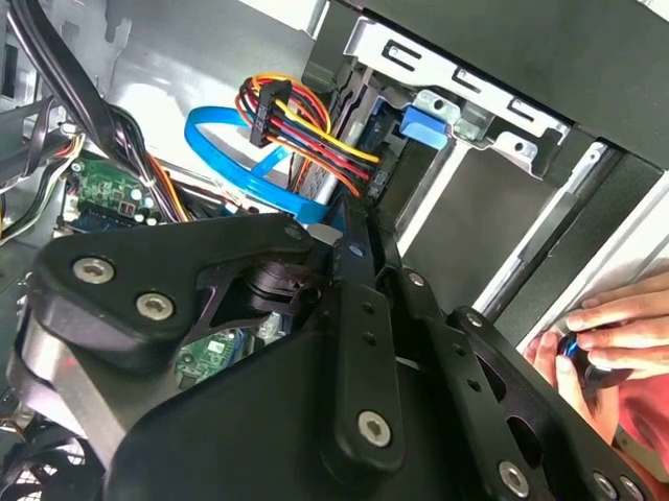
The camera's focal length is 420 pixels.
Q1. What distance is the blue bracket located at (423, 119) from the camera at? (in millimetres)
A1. Roughly 149 mm.

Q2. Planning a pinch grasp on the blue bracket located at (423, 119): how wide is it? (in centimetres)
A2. Just about 1.0 cm.

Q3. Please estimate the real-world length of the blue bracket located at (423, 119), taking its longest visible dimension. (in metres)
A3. It's about 0.017 m long.

